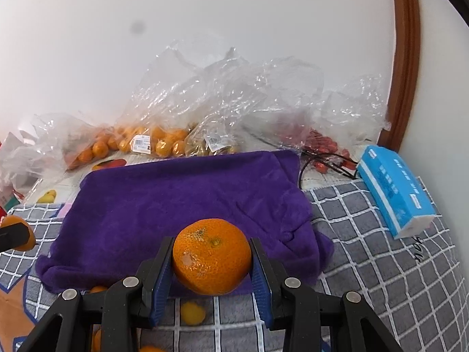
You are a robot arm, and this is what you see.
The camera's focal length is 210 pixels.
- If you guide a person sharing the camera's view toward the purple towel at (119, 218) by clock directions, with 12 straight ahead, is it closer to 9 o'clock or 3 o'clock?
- 9 o'clock
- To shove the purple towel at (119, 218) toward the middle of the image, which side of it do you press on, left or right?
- left
